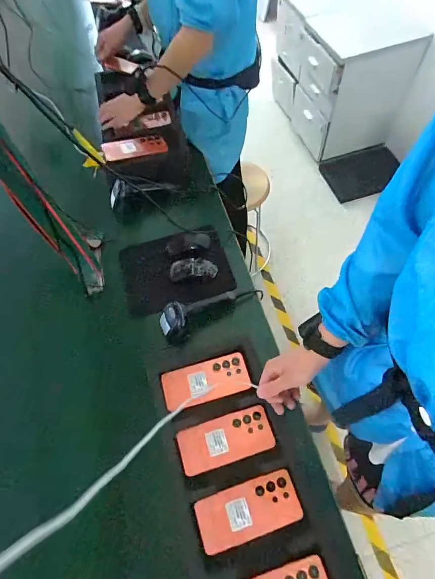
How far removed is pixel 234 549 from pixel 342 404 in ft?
0.98

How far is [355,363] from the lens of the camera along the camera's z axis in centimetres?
51.7

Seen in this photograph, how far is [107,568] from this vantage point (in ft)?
1.65

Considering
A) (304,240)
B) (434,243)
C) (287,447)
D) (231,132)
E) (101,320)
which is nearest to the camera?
(434,243)

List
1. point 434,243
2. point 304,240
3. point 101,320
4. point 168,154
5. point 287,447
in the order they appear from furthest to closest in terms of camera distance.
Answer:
1. point 304,240
2. point 168,154
3. point 101,320
4. point 287,447
5. point 434,243

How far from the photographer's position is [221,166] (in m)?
1.10

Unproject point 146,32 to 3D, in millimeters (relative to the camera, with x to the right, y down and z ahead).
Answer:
(-270, -977, 1246)

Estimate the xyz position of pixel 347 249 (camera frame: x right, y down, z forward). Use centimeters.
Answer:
(72.1, -22.1, 182.5)

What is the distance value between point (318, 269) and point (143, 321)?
1.27 m

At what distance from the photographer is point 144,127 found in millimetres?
1023

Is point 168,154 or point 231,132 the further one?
point 231,132

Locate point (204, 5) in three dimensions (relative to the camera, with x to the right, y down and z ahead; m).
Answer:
(-0.030, -0.641, 0.739)

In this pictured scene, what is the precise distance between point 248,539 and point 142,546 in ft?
0.57

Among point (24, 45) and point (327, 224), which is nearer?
point (24, 45)

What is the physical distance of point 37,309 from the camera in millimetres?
623

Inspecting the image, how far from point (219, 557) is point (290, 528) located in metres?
0.13

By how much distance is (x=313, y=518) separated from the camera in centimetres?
55.9

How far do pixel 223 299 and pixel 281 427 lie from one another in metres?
0.29

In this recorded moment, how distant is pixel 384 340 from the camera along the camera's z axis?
49.6 centimetres

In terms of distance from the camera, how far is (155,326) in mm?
719

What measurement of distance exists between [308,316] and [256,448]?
112.5 cm

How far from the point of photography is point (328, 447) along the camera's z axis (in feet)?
4.21

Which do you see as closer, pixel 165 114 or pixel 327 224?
pixel 165 114
